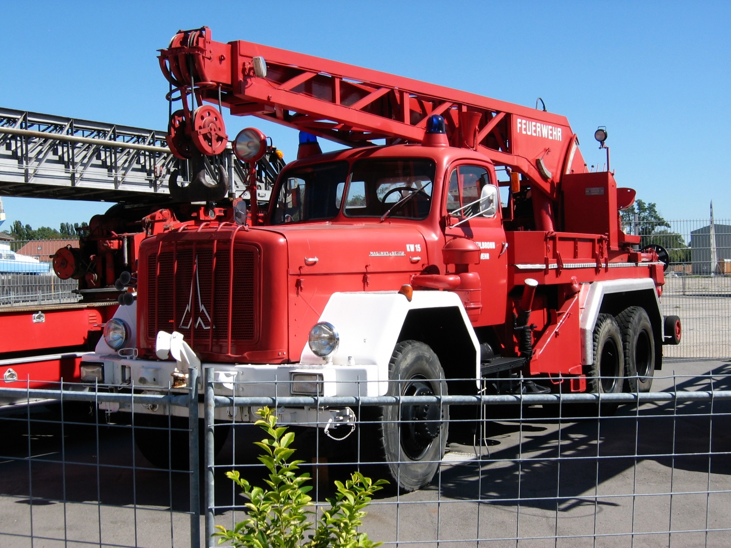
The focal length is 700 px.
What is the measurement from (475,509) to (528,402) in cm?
168

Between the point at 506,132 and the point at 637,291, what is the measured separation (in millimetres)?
3078

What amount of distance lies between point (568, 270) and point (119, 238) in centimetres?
652

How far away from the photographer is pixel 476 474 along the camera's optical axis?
6.09 metres

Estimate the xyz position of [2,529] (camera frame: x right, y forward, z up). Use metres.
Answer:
(-2.56, 4.96, -1.80)

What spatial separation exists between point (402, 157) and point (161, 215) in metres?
5.30

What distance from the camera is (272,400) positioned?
3.27m

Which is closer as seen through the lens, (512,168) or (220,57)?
(220,57)

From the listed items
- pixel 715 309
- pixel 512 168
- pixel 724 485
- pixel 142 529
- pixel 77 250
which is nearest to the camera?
pixel 142 529

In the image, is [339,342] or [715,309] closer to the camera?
[339,342]

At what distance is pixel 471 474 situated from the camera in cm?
606

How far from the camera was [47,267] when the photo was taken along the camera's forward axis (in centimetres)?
2266

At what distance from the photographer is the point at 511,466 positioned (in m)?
6.35

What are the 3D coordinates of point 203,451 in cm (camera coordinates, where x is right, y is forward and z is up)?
(-145, 631, -159)

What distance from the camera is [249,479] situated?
6074 millimetres

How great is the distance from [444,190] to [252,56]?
7.01 feet

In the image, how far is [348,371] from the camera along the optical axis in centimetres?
487

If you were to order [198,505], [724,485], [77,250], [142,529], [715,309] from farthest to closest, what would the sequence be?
[715,309]
[77,250]
[724,485]
[142,529]
[198,505]

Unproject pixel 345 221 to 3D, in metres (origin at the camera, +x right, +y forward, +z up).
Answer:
(-0.19, 6.68, 0.50)

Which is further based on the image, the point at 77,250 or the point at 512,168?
the point at 77,250

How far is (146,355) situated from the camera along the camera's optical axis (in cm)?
582

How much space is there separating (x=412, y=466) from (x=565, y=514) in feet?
3.76

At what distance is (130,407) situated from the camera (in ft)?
17.3
